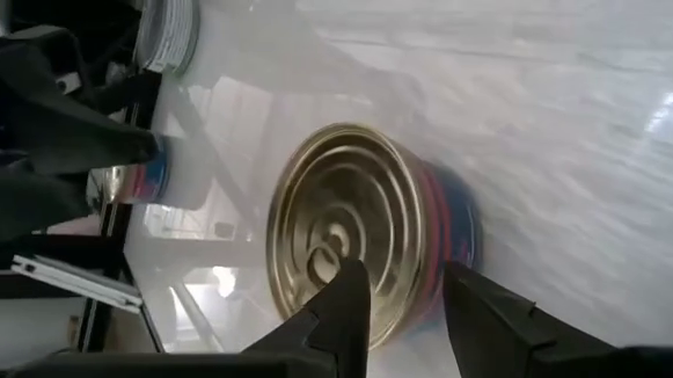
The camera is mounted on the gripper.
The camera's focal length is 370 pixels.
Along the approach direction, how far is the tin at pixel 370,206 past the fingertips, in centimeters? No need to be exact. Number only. 3
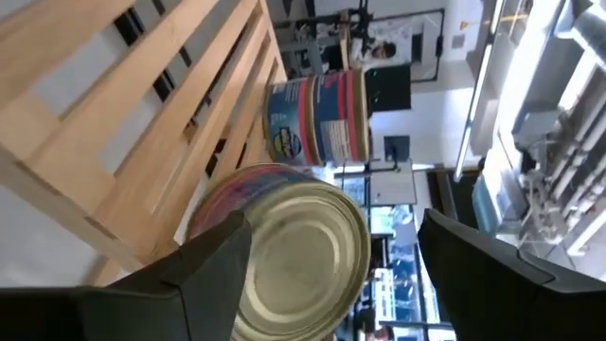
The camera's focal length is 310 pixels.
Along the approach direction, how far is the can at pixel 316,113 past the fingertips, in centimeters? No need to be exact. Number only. 15
